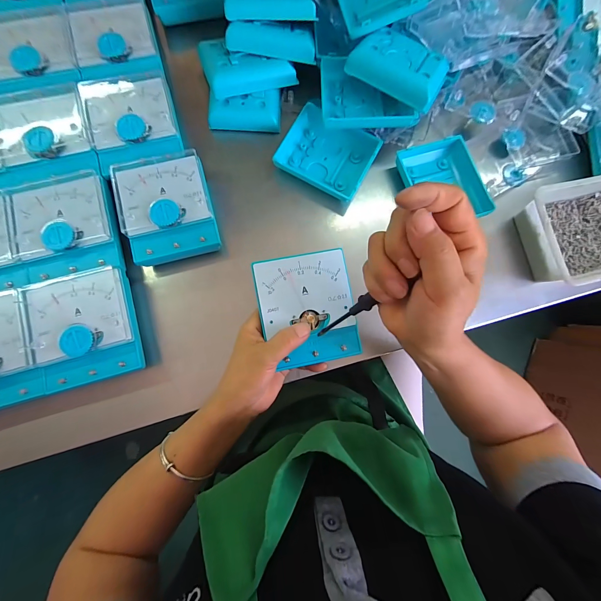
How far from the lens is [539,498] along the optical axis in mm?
223

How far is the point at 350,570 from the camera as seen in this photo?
0.176 metres

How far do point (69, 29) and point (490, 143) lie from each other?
0.571 m

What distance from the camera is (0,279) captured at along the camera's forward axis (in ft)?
1.006

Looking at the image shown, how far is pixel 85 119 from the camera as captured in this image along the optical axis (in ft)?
1.077

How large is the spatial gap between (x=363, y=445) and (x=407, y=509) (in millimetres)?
61

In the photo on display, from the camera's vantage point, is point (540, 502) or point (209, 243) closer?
point (540, 502)

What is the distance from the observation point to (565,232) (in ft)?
1.191

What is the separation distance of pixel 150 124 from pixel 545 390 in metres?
1.535

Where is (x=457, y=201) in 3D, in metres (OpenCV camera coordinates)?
(0.096, -0.061, 0.174)

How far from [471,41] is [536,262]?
291 millimetres

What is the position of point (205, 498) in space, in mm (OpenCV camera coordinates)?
(-80, 167, 240)

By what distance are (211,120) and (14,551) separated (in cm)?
157.3

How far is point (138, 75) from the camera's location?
0.348 meters

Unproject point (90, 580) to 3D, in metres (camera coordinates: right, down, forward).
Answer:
(-0.175, 0.233, 0.237)

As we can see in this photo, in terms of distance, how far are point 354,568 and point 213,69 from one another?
505 millimetres

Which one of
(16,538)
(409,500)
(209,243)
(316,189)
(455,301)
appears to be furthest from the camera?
(16,538)

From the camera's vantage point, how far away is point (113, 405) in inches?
31.98

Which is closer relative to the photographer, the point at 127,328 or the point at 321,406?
the point at 127,328

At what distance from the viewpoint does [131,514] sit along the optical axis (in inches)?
10.41

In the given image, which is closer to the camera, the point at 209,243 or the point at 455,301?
the point at 455,301

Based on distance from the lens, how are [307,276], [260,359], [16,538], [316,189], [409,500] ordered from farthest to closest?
[16,538]
[316,189]
[307,276]
[260,359]
[409,500]

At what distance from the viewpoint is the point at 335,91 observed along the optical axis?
1.207 ft
